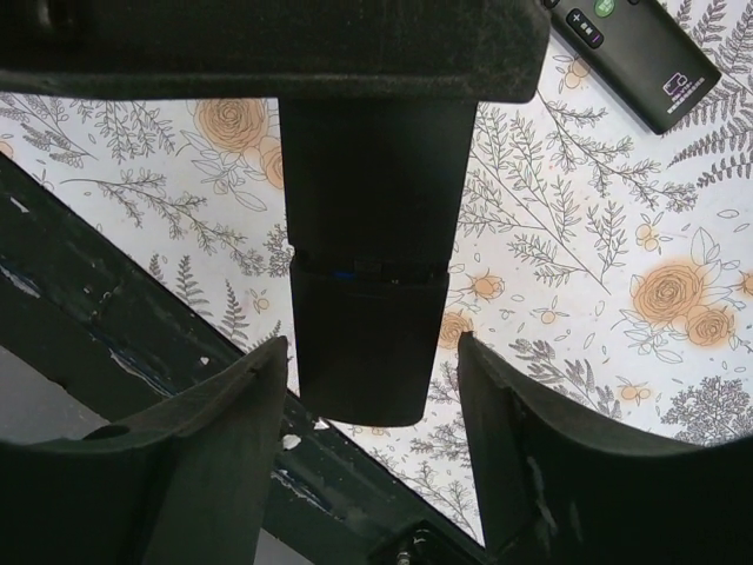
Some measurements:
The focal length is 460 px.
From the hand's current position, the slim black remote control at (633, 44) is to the right.
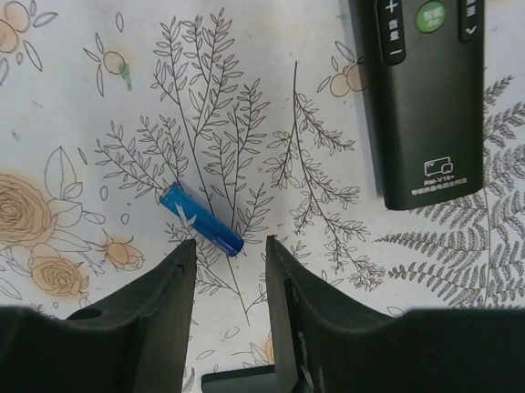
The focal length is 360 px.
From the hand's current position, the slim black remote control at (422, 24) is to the right.
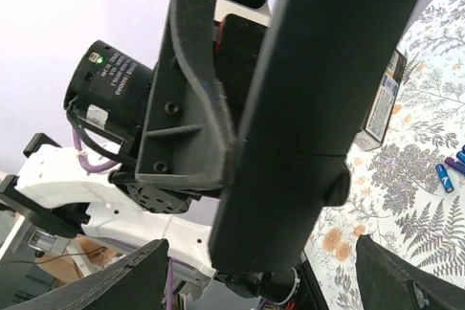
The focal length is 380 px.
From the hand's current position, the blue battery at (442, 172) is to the right.
